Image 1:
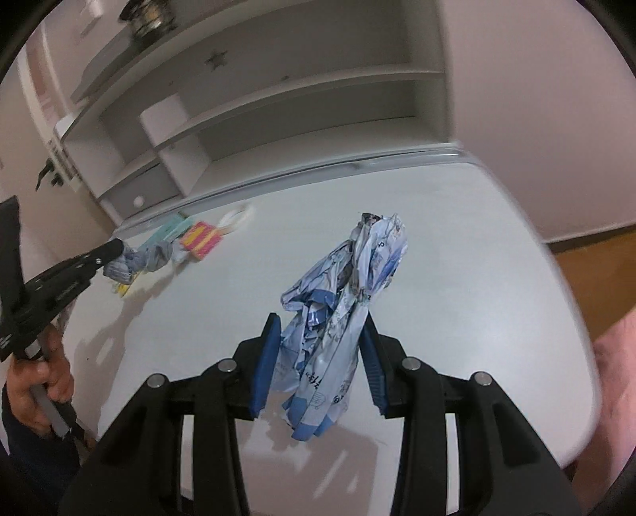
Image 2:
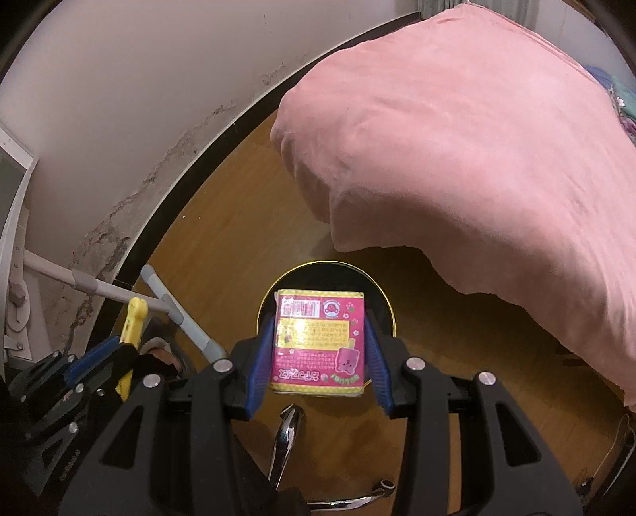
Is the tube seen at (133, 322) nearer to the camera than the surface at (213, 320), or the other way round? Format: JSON {"answer": "tube seen at (133, 322)"}
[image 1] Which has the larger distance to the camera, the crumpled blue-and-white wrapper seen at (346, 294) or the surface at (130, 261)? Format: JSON {"answer": "surface at (130, 261)"}
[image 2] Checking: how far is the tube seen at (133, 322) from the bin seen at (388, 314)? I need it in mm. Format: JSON {"answer_mm": 366}
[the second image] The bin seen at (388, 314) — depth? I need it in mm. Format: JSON {"answer_mm": 393}
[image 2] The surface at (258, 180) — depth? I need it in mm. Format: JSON {"answer_mm": 836}
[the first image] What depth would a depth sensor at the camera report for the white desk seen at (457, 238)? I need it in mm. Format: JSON {"answer_mm": 208}
